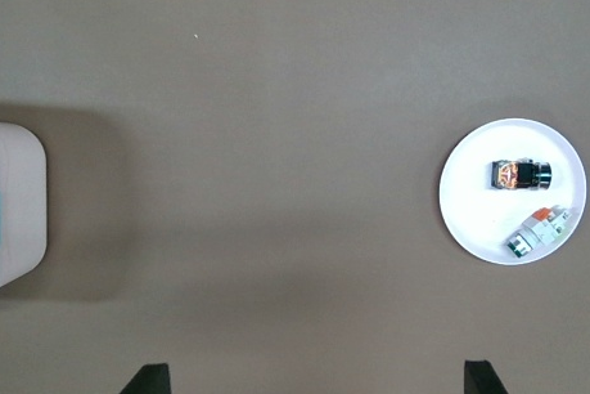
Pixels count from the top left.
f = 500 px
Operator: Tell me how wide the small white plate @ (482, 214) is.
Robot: 18.7 cm.
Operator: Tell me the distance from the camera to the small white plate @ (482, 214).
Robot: 64.1 cm.
